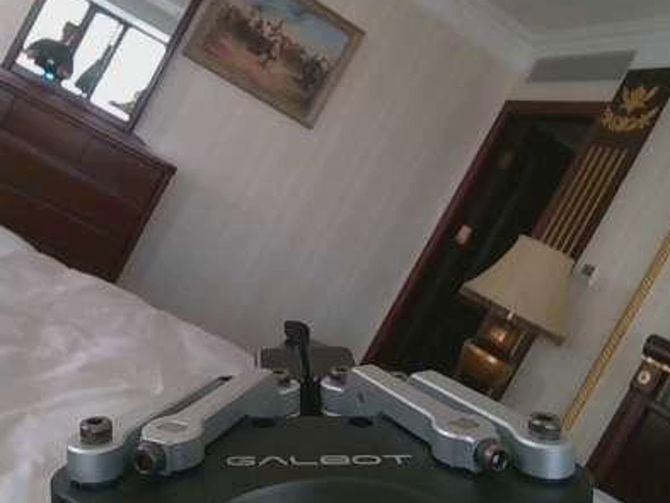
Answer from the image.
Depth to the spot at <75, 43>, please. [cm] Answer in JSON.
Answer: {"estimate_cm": 313.9}
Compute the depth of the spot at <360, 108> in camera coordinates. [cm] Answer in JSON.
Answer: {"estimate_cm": 373.3}
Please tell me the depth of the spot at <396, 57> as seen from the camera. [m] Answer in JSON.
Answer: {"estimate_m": 3.733}
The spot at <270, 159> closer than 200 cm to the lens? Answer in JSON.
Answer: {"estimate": false}
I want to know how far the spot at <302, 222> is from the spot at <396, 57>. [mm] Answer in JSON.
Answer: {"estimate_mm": 1057}
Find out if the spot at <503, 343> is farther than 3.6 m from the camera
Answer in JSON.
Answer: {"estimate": false}
